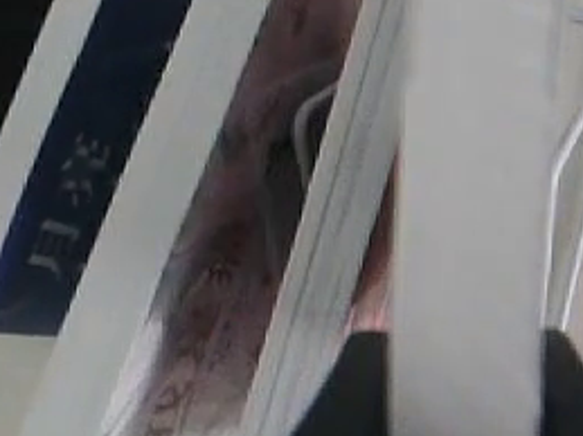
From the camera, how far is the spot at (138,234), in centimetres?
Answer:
25.1 centimetres
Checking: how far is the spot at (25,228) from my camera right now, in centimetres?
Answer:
26.1 centimetres
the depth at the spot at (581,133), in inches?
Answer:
17.2 inches
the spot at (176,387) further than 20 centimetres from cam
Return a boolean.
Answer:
True
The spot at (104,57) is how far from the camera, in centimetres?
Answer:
26.5 centimetres
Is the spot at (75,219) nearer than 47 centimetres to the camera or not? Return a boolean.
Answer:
True
